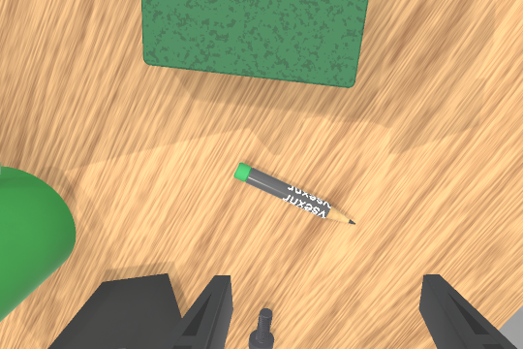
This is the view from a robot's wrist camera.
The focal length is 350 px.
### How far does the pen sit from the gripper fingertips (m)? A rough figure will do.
0.11 m in a straight line.

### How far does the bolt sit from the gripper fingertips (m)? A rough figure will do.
0.16 m in a straight line.

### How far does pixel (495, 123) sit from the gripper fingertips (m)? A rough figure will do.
0.17 m in a straight line.

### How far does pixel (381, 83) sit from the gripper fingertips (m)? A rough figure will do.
0.14 m in a straight line.

